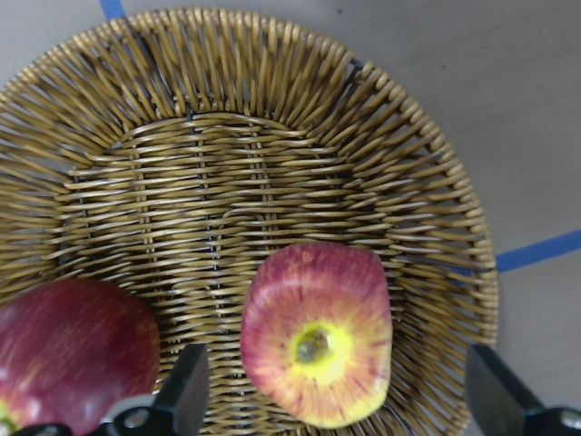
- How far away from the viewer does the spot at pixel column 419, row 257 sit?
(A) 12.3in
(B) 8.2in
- B
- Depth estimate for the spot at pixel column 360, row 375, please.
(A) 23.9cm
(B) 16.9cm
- B
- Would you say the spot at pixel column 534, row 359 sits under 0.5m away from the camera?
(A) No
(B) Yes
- B
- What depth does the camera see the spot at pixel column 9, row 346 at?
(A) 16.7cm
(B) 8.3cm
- A
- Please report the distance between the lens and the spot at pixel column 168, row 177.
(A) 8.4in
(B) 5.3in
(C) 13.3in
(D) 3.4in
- A
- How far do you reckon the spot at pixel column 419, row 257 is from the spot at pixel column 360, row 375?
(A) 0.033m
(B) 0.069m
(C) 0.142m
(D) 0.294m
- B
